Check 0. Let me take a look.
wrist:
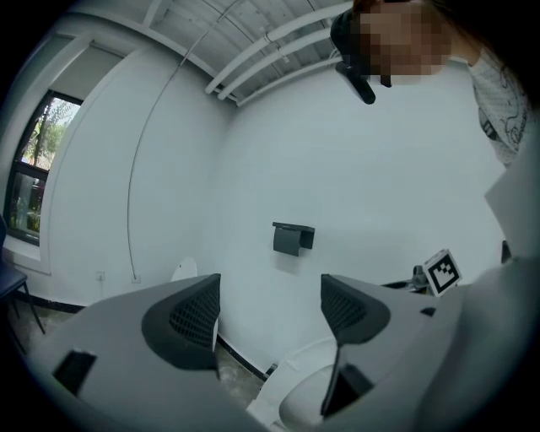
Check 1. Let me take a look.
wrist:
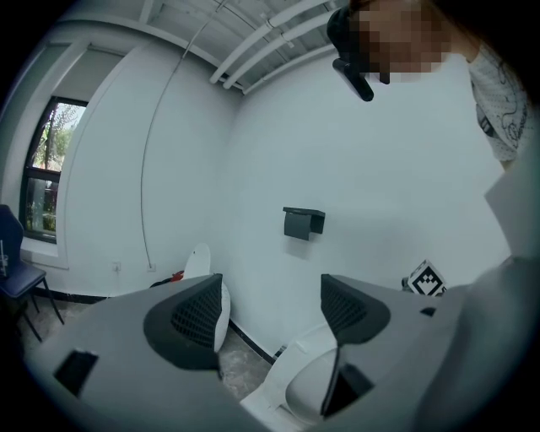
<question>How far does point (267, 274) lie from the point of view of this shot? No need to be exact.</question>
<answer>Around 739 mm</answer>
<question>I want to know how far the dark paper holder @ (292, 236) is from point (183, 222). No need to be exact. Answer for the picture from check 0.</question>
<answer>Around 1112 mm</answer>
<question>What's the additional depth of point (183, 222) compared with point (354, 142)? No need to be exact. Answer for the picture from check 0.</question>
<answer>Around 562 mm</answer>
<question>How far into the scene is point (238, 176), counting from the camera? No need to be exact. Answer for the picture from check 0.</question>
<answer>Around 1019 mm</answer>
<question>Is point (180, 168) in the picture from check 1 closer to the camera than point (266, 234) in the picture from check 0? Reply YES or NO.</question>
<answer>NO</answer>
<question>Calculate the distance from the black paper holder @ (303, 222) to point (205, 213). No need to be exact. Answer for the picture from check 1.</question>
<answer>Around 1109 mm</answer>
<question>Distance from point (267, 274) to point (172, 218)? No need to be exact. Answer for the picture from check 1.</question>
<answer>Around 1004 mm</answer>
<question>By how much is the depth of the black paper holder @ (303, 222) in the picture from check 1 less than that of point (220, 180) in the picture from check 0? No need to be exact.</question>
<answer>656 mm</answer>
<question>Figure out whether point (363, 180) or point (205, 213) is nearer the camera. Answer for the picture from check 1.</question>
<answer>Point (363, 180)</answer>
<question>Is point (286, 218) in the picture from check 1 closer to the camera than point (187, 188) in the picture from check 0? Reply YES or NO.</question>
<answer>YES</answer>
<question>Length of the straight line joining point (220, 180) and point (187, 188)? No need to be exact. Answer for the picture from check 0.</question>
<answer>Around 346 mm</answer>
